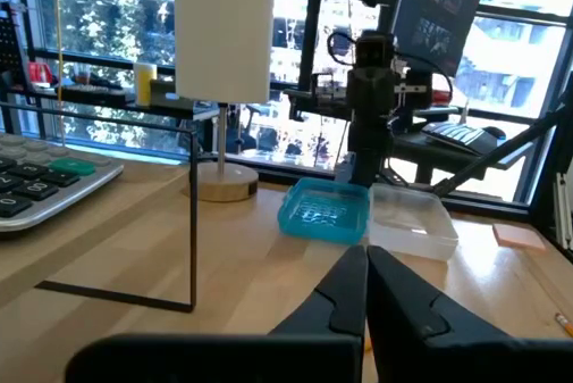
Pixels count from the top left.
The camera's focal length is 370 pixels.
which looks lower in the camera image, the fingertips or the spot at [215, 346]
the spot at [215, 346]
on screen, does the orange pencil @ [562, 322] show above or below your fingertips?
below
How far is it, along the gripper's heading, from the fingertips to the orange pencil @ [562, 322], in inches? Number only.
10.0
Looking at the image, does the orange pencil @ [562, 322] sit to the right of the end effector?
yes
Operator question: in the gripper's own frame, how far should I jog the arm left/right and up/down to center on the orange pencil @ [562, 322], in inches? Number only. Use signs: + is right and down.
10.1, 8.8
